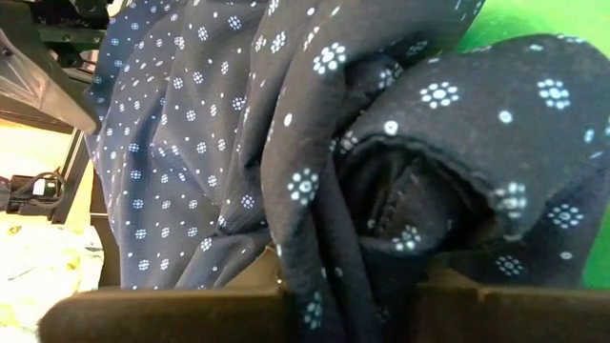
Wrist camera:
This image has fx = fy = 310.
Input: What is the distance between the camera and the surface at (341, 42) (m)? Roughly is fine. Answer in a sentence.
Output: The distance from the camera to the surface at (341, 42) is 0.07 meters.
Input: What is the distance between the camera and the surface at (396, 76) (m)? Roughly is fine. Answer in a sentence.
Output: The distance from the camera to the surface at (396, 76) is 0.08 meters.
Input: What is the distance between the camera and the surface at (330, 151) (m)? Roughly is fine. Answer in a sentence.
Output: The distance from the camera to the surface at (330, 151) is 0.07 meters.
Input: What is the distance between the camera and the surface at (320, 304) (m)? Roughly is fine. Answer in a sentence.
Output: The distance from the camera to the surface at (320, 304) is 0.06 meters.
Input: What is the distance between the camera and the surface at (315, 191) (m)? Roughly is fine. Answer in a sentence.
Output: The distance from the camera to the surface at (315, 191) is 0.07 meters.
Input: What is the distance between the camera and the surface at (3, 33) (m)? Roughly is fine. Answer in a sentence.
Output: The distance from the camera to the surface at (3, 33) is 0.17 meters.
